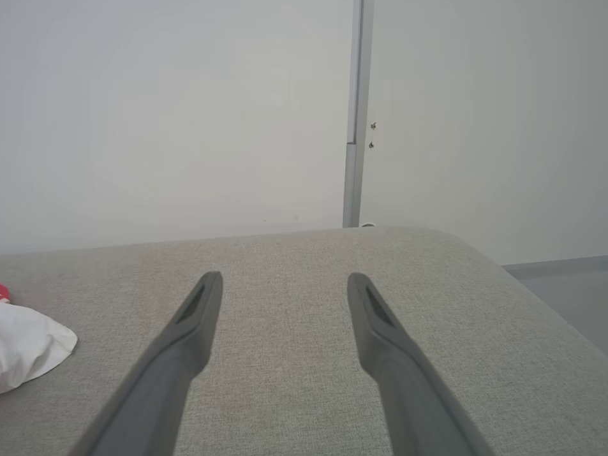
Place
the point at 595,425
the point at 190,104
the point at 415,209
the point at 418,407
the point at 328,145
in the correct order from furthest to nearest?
1. the point at 415,209
2. the point at 328,145
3. the point at 190,104
4. the point at 595,425
5. the point at 418,407

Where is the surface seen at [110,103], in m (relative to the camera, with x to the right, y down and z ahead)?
(-0.314, -0.202, 0.488)

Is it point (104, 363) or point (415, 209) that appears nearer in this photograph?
point (104, 363)

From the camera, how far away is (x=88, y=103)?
0.481 metres

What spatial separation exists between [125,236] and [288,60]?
0.439 m

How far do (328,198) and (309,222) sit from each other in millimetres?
61

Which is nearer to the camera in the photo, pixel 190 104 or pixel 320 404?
pixel 320 404

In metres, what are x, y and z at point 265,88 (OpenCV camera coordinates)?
(-0.065, -0.234, 0.529)

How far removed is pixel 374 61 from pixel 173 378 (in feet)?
2.121

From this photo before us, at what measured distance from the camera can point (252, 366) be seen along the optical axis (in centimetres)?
25.0

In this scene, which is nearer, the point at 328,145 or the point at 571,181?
the point at 328,145

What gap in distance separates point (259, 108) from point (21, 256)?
0.436 m

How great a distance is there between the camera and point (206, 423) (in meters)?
0.210

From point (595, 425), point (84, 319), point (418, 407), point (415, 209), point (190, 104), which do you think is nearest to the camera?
point (418, 407)

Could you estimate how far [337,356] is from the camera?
0.261m

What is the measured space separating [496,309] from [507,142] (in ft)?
1.795

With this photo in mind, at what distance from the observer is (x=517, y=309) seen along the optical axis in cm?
32.8

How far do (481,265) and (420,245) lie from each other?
0.076m

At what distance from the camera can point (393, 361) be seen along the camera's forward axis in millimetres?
78

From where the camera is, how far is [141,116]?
50.6 centimetres

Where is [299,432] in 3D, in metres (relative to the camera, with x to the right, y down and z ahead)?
(-0.003, 0.134, 0.208)

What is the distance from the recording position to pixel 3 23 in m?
0.412

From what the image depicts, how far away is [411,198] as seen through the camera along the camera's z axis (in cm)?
74.4
